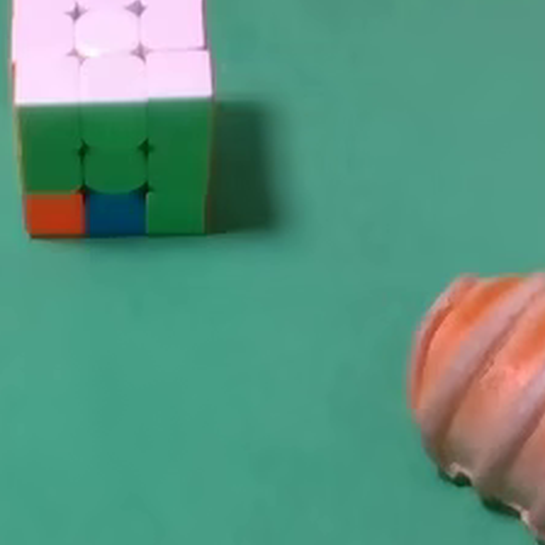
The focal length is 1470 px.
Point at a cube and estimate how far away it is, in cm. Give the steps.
Location: (110, 47)
Opposite edges: (13, 102), (213, 97)
Size in pixels = sqrt((213 - 13)^2 + (102 - 97)^2) = 200 px
Real size ≈ 5.4 cm
Distance = focal length * real size / size in pixels = 1470 * 5.4 / 200 = 39.7 cm
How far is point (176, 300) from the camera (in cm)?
43.2
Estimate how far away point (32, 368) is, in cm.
42.2
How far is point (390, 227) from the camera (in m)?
0.443
